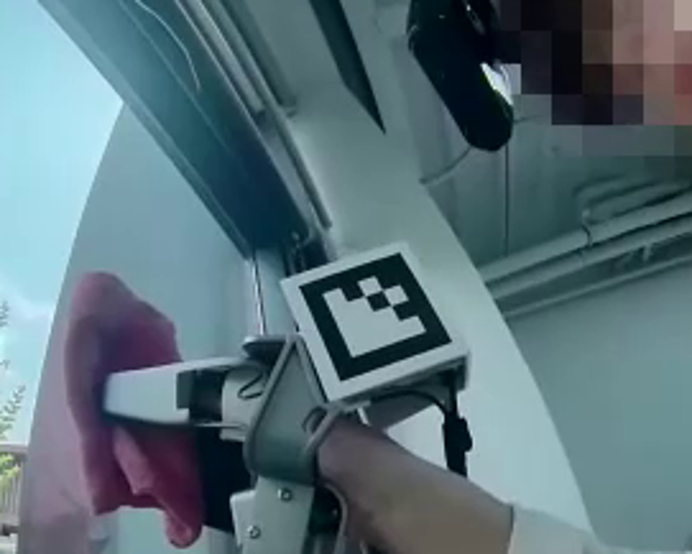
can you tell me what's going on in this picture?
someone's arm is by a hand-held gripper with a black and white square marker on it, and the gripper is holding a pinkish-red cloth against a window or glass surface.
How far off is the cloth near <95, 343> from the spot at <330, 93>, in centimetres?
~120.0 cm
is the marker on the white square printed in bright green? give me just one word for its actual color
black
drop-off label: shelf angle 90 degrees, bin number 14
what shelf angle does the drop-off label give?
the label gives a shelf angle of 90 degrees.
Which sits further from the lens, the spot at <598, 284> or the cloth near <95, 343>?
the spot at <598, 284>
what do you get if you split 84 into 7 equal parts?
each part would be 12.
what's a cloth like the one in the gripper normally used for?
wiping and cleaning surfaces
